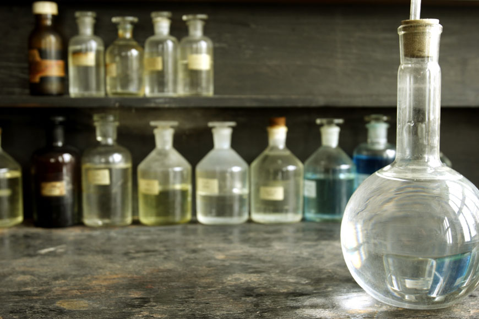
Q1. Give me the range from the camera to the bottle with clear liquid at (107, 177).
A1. Maybe 119.9 centimeters.

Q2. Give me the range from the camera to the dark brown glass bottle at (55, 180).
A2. Maybe 118.3 centimeters.

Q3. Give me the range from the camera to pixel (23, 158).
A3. Maybe 127.5 centimeters.

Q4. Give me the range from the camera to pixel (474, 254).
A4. Maybe 80.3 centimeters.

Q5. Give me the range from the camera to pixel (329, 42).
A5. Maybe 127.8 centimeters.

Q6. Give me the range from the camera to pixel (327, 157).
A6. Maybe 123.5 centimeters.

